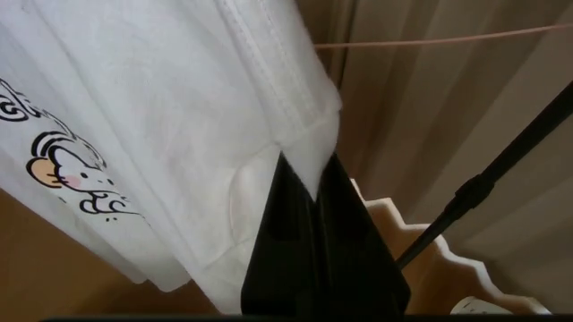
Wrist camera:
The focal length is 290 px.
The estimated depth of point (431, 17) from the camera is 0.666 metres.
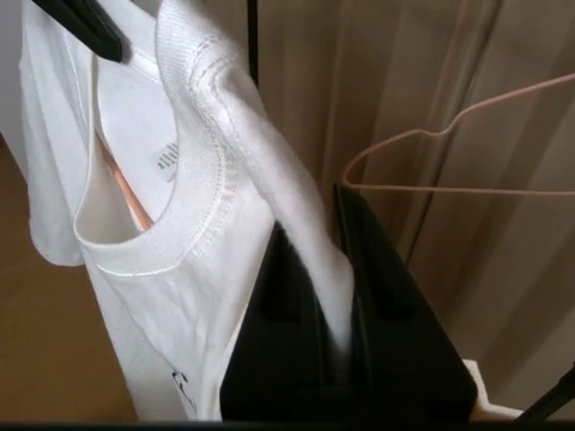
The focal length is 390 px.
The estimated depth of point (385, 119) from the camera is 1.050 metres.
